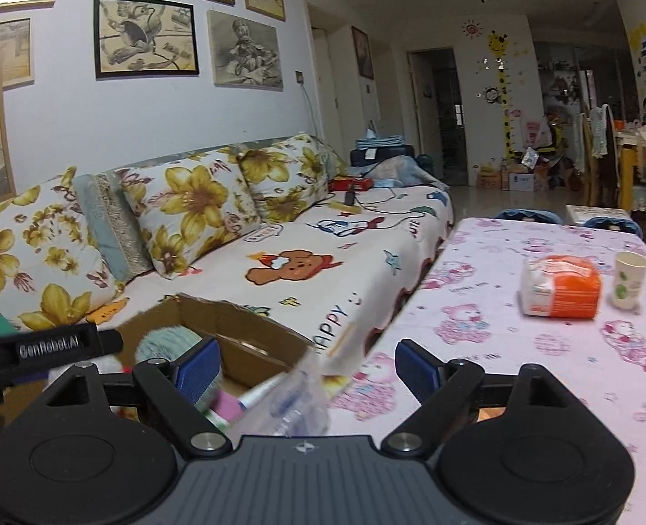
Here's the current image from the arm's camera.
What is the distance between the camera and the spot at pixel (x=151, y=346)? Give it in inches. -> 9.7 inches
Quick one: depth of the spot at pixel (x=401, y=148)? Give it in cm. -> 184.6 centimeters
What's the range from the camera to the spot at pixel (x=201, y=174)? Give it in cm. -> 100.7 centimeters
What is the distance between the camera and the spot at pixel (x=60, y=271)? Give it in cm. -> 62.0 centimeters
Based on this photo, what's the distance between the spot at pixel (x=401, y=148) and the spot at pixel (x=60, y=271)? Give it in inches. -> 69.2 inches
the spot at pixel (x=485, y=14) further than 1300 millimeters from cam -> yes
